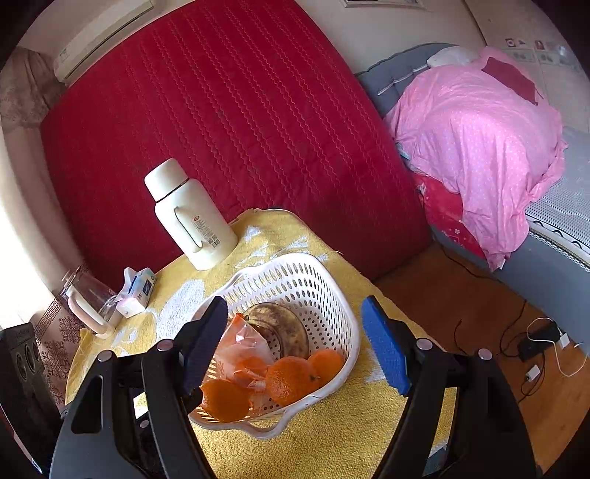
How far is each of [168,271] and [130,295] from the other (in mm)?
131

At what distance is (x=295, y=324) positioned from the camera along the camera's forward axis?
219 mm

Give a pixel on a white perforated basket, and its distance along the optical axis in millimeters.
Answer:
(332,290), 182 millimeters

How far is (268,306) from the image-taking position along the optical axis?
24.4cm

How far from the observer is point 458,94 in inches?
25.68

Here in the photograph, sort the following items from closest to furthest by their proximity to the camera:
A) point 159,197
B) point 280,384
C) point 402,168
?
point 280,384, point 159,197, point 402,168

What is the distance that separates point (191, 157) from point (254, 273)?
860mm

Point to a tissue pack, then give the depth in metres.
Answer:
[138, 290], 0.456 metres

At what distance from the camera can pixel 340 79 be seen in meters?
0.895

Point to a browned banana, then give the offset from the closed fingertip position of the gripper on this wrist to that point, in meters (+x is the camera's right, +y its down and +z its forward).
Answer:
[284,324], offset (-0.009, 0.048, 0.091)

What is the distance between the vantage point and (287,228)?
46.7 cm

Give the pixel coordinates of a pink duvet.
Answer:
[479, 147]

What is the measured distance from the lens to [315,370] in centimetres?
14.3

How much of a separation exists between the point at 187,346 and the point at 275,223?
0.434 metres

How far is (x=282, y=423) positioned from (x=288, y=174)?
952 mm

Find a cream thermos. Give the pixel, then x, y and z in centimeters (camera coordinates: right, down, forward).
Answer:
(192, 217), at (-19.8, -4.7, 41.8)

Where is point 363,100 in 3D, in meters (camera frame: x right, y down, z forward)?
(0.351, -0.703, 0.927)

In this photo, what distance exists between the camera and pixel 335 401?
6.35 inches

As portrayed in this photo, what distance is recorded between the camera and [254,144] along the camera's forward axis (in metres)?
0.920

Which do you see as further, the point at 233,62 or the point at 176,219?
the point at 233,62

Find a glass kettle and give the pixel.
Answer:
(90, 309)

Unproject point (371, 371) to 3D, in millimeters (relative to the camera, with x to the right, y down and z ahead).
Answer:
(72, 118, 173)

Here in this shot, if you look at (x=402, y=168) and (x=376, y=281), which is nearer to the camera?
(x=402, y=168)
